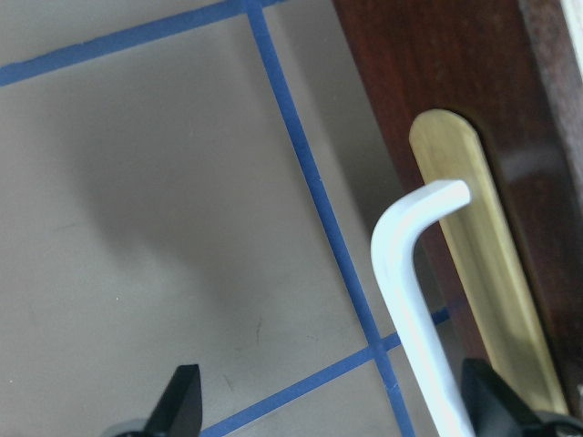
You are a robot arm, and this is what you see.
The gripper should point straight at the handle near (399,227). How far must it move in each in-plane direction (cm)? Digits only. Use signs: + is right and up.

+2.1, +5.8

